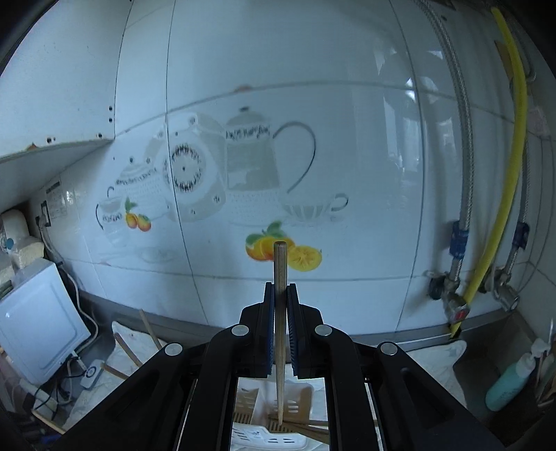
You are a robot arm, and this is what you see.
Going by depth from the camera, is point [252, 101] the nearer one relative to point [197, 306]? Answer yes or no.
Yes.
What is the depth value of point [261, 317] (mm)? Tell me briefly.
92 mm or so.
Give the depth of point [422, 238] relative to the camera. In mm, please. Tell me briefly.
About 236 mm from the camera.
